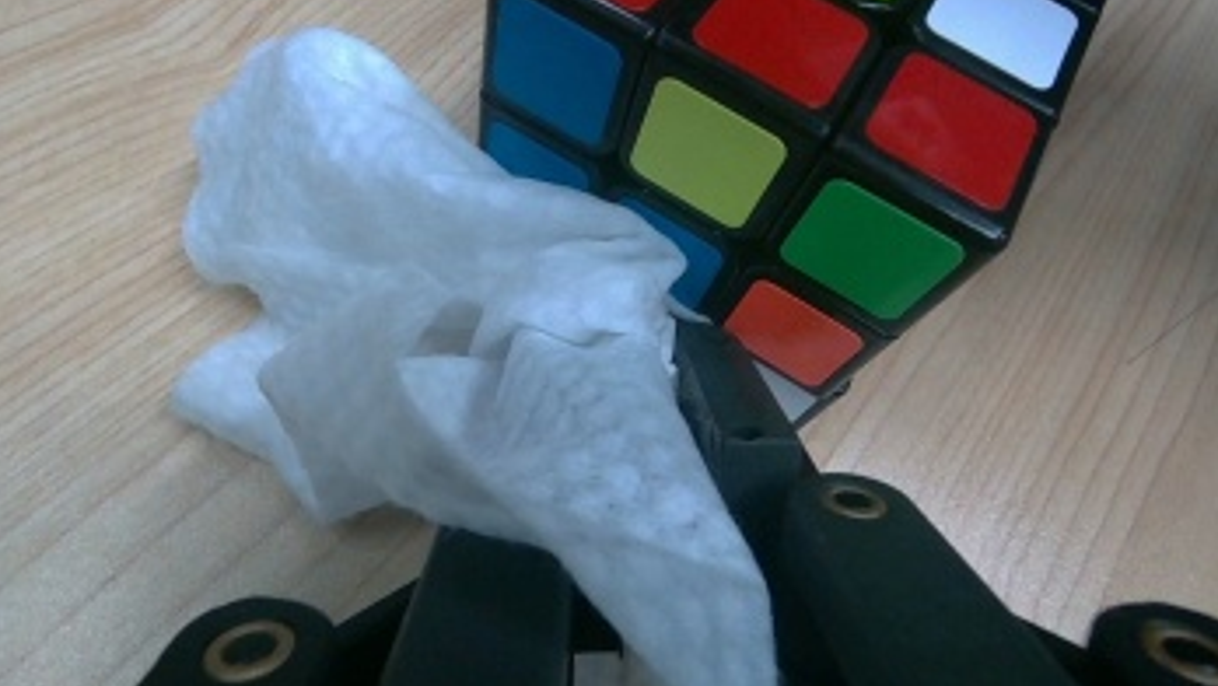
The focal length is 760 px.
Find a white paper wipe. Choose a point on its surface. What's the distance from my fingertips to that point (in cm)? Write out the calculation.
Where the fingertips would meet: pixel (636, 401), depth ≈ 11.2 cm
White paper wipe: pixel (439, 383), depth ≈ 7.4 cm
Ahead = object depth − fingertip depth = 7.4 − 11.2 = -3.8 cm
Right of the fingertips ≈ -2.3 cm
Down from the fingertips ≈ -0.4 cm
Total distance = √(ahead² + right² + down²) = √((-3.8)² + (-2.3)² + (-0.4)²) = 4.5 cm
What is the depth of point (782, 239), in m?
0.087
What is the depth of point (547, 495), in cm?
6.5
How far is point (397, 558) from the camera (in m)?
0.097
